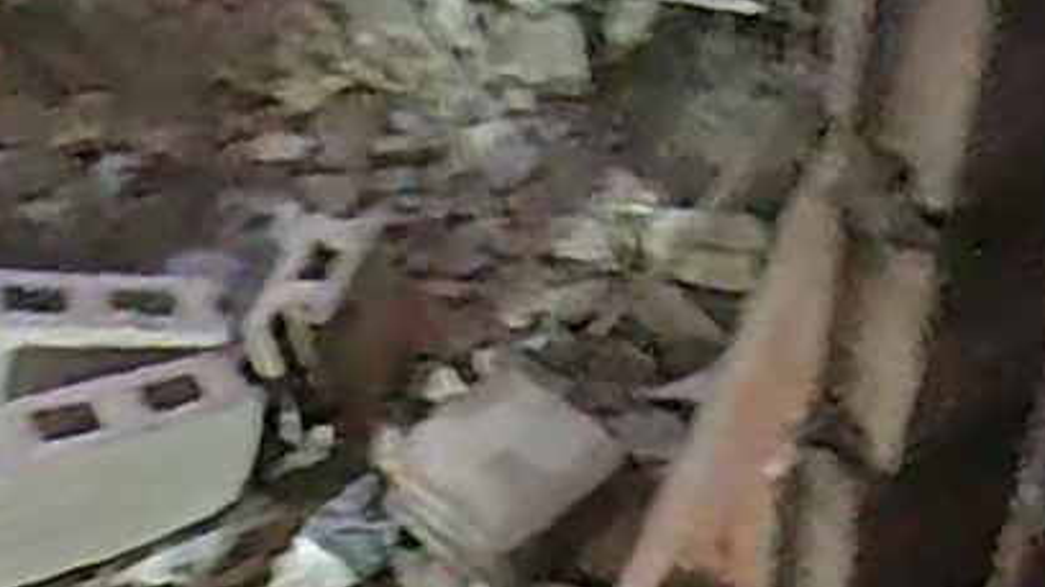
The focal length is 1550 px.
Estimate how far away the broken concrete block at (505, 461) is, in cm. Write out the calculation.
Edges: (419, 533), (575, 405)
Real span ≈ 22.8 cm
Apparent span = √((575 − 419)² + (533 − 405)²) = 202 px
Depth = focal length × real span ÷ apparent span = 1550 × 22.8 ÷ 202 = 175.0 cm
